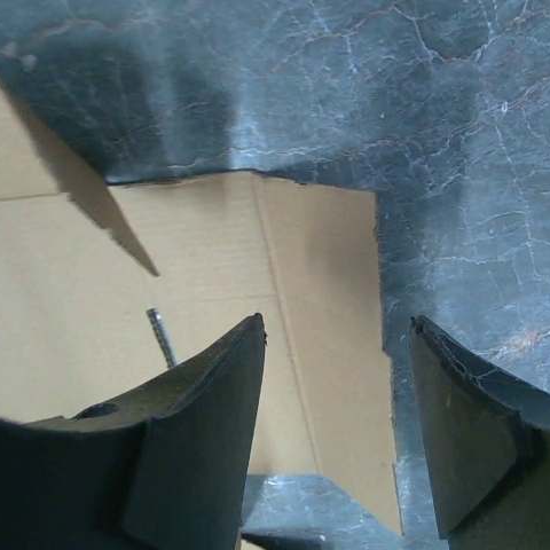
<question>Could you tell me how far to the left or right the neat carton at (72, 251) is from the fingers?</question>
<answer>The off-center distance of the neat carton at (72, 251) from the gripper centerline is 12.0 centimetres to the left.</answer>
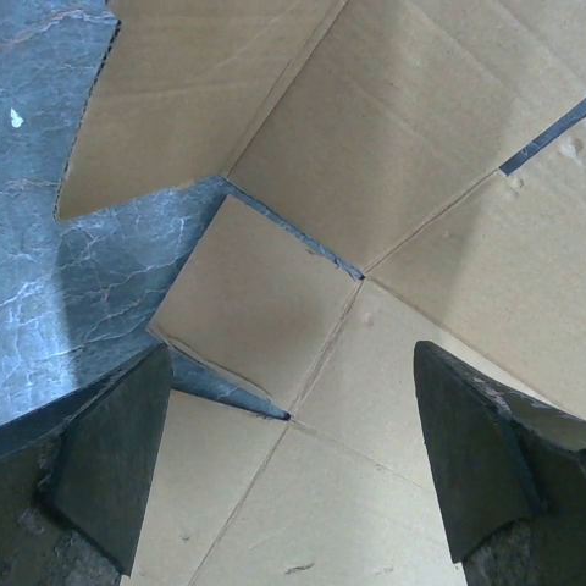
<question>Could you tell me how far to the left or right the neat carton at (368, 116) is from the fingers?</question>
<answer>The off-center distance of the neat carton at (368, 116) from the gripper centerline is 2.8 centimetres to the right.</answer>
